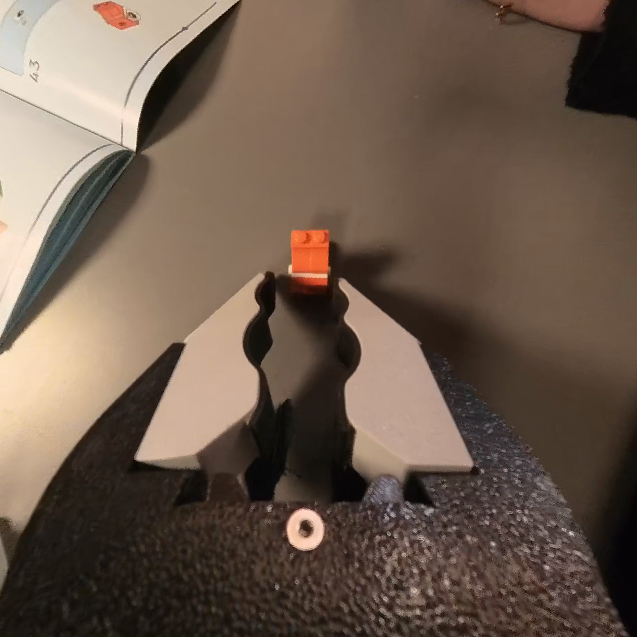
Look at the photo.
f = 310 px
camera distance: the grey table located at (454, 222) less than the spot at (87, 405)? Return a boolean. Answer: False
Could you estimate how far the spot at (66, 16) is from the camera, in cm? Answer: In this image, the depth of the spot at (66, 16) is roughly 15.5 cm.
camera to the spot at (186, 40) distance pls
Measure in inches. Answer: The range from the camera to the spot at (186, 40) is 6.4 in.
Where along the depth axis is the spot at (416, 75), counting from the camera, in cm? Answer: Looking through the camera, the spot at (416, 75) is about 18.2 cm away.
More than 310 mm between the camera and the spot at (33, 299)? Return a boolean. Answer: False
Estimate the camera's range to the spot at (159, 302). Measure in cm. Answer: The distance from the camera to the spot at (159, 302) is 14.9 cm.
